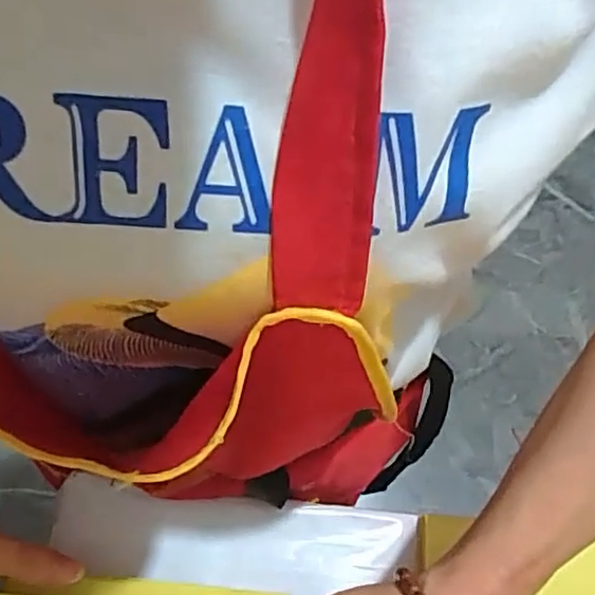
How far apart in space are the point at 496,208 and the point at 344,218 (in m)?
0.050

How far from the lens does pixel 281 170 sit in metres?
0.169

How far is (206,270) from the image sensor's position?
178 mm

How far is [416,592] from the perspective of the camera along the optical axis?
273 millimetres

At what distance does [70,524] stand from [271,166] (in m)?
0.297

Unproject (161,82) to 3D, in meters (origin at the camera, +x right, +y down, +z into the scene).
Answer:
(-0.032, -0.046, 0.162)

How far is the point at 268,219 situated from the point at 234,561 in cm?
28.0

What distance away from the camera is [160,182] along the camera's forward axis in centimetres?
16.8

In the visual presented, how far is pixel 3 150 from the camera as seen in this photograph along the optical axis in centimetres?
16.1

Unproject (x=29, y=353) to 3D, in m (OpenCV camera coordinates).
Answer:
(-0.087, 0.019, 0.207)

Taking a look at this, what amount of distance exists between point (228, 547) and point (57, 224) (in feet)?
0.914

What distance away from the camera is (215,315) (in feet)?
0.641

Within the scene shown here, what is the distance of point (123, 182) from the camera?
6.57 inches

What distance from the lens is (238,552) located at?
384mm

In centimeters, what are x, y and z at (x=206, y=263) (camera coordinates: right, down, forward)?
(-2.5, -0.7, 17.7)

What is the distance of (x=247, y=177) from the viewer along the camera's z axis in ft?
0.556
